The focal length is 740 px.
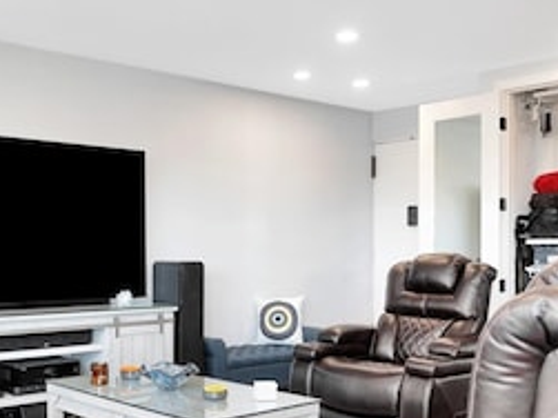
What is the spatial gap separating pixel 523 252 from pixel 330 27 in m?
2.23

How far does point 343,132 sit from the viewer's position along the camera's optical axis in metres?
7.26

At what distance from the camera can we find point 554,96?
19.2ft

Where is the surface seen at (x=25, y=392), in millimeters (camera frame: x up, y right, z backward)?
(-1128, -1559, -4376)

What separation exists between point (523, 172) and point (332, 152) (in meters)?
1.91

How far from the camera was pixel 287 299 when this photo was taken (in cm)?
588

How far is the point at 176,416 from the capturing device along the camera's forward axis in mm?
3074

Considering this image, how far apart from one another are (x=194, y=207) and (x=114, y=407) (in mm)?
2708

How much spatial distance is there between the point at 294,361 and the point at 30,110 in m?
2.42

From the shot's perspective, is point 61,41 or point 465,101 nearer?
point 61,41

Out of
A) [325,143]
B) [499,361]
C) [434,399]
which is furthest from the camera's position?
[325,143]

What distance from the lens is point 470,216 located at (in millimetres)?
5885

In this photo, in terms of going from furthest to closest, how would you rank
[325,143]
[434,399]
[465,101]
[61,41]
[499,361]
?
[325,143], [465,101], [61,41], [434,399], [499,361]

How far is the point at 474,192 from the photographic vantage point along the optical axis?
581 cm

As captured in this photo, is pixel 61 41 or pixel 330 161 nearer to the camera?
pixel 61 41

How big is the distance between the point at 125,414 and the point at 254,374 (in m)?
2.04

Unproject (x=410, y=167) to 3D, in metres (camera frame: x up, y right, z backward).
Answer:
(0.38, 1.22, -7.24)

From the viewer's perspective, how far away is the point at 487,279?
4706 mm

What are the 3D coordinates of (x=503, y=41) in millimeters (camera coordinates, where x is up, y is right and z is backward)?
(1093, 1453, -5108)

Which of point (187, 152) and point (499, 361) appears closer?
point (499, 361)

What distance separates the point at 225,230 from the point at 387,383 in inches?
98.5

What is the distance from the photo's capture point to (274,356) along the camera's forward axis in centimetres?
534

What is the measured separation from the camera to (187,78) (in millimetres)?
5913
